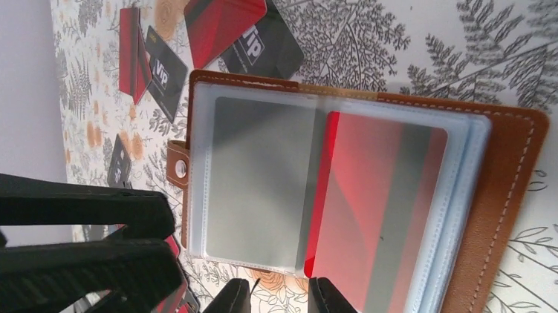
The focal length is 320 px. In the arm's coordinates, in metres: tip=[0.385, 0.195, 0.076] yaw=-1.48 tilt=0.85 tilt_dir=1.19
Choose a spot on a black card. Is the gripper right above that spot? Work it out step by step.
Black card: pixel (265, 55)
Where the gripper would land: (381, 251)
Offset right in the image ≈ -0.077 m
Offset up in the image ≈ 0.097 m
Image right, in the arm's axes = (cos(yaw), sin(yaw)) = (cos(-1.48), sin(-1.48)) = (0.091, -0.996)
Image up, in the arm's axes = (-sin(yaw), cos(yaw)) = (0.996, 0.091)
Move = offset right × image right + offset up × image up = -0.077 × (0.091, -0.996) + 0.097 × (0.996, 0.091) = (0.090, 0.086) m
New position = tip + move = (0.385, 0.195) + (0.090, 0.086) = (0.475, 0.281) m
Distance to move = √(0.090² + 0.086²) = 0.124 m
Lined up (within 0.02 m)? 0.124 ≥ 0.02, so no
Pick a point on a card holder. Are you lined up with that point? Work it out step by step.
Card holder: pixel (515, 125)
Where the gripper would land: (381, 251)
Offset right in the image ≈ 0.044 m
Offset up in the image ≈ 0.049 m
Image right, in the arm's axes = (cos(yaw), sin(yaw)) = (cos(-1.48), sin(-1.48)) = (0.091, -0.996)
Image up, in the arm's axes = (-sin(yaw), cos(yaw)) = (0.996, 0.091)
Move = offset right × image right + offset up × image up = 0.044 × (0.091, -0.996) + 0.049 × (0.996, 0.091) = (0.053, -0.039) m
New position = tip + move = (0.385, 0.195) + (0.053, -0.039) = (0.438, 0.156) m
Distance to move = √(0.053² + (-0.039)²) = 0.066 m
Lined up (within 0.02 m)? 0.066 ≥ 0.02, so no
